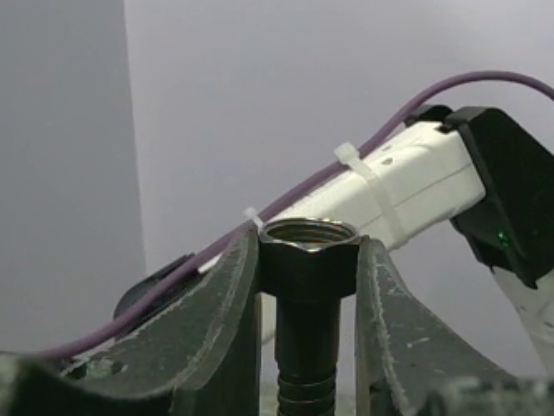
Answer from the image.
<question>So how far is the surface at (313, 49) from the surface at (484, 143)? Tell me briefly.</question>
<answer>I get 56.5 centimeters.</answer>
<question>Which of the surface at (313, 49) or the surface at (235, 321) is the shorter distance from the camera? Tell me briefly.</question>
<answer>The surface at (235, 321) is closer to the camera.</answer>
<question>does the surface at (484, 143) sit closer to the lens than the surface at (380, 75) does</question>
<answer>Yes.</answer>
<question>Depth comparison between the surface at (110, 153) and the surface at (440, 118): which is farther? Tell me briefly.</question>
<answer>the surface at (110, 153)</answer>
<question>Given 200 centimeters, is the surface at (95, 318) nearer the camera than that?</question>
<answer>Yes.</answer>
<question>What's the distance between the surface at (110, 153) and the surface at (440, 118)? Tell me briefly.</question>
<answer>Best guess: 70.7 centimeters.</answer>
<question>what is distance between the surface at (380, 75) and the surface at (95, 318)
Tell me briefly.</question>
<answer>About 57.3 centimeters.</answer>
